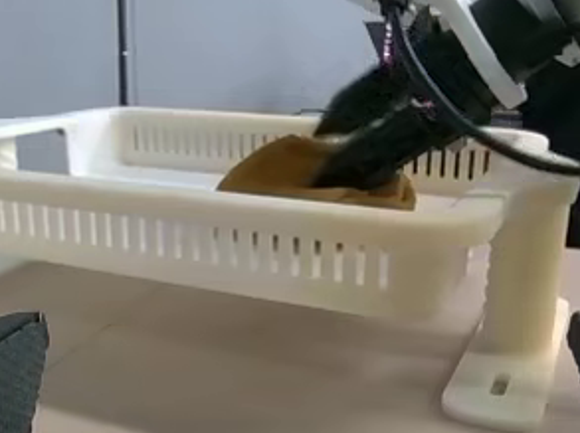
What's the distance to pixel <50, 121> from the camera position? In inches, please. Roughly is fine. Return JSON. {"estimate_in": 22}
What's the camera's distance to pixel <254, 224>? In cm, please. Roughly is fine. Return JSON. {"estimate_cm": 31}
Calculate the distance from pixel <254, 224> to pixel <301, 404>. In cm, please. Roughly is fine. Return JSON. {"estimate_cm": 10}
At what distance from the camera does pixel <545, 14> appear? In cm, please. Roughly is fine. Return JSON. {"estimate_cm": 36}
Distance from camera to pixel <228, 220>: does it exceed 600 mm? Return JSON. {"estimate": false}
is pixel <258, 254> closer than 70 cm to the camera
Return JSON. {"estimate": true}
